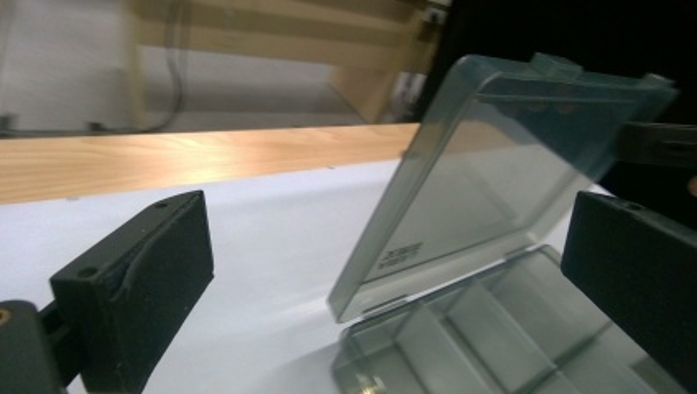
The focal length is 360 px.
Give me the range from the camera to the white table cover seen at x=270, y=238. (Unit: millimetres) Answer in a sentence.
Answer: The distance between the lens and the white table cover seen at x=270, y=238 is 254 mm.
Q: distance between the white table cover seen at x=270, y=238 and the point at x=171, y=84? (Unit: millimetres) Answer in a sentence.
Answer: The distance of the white table cover seen at x=270, y=238 from the point at x=171, y=84 is about 1768 mm.
Depth of the point at x=222, y=112 from the viewer? (Unit: millimetres) Answer in a sentence.
Answer: Seen from the camera, the point at x=222, y=112 lies at a depth of 1694 mm.
Please tell me the depth of the point at x=319, y=201 as seen from the camera. (Unit: millimetres) Answer in a sentence.
Answer: The z-distance from the camera to the point at x=319, y=201 is 301 mm.
How far is the point at x=63, y=36 from where the picture was taken? (Unit: millimetres) Answer in a sentence.
Answer: The distance between the lens and the point at x=63, y=36 is 1792 mm.
Given the point at x=22, y=160 and the point at x=171, y=84, return the one farther from the camera. Answer in a sentence.
Answer: Between the point at x=22, y=160 and the point at x=171, y=84, the object deeper in the scene is the point at x=171, y=84.
i need the depth for the point at x=426, y=133
(Unit: millimetres) Answer in a sentence.
Answer: The camera depth at the point at x=426, y=133 is 144 mm.
camera to the point at x=176, y=43 distance pls
(Unit: millimetres) Answer in a sentence.
Answer: The camera depth at the point at x=176, y=43 is 1226 mm.
